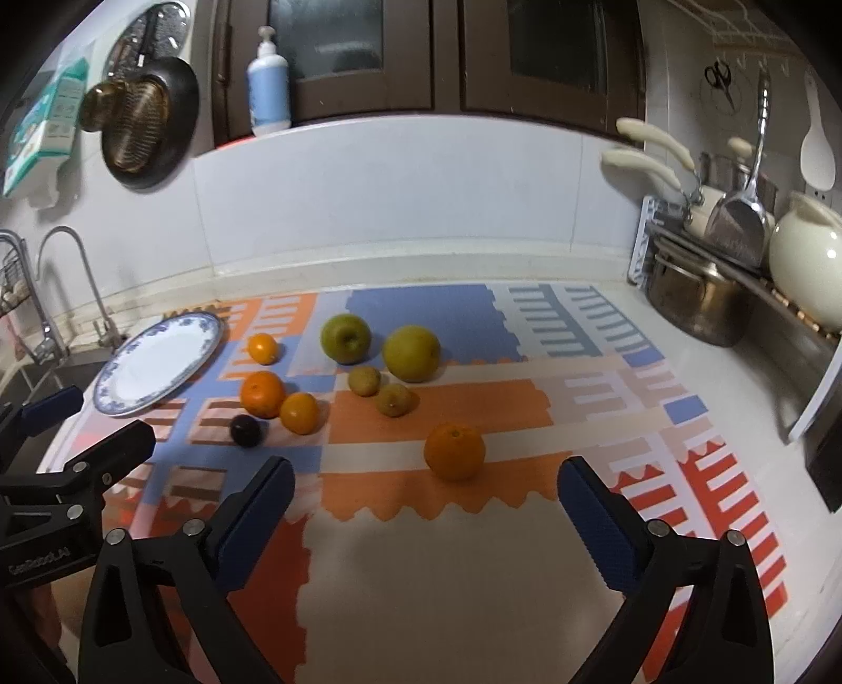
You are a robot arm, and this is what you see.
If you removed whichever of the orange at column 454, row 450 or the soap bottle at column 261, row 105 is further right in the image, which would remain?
The soap bottle
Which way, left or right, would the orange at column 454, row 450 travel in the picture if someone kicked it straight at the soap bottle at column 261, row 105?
Left
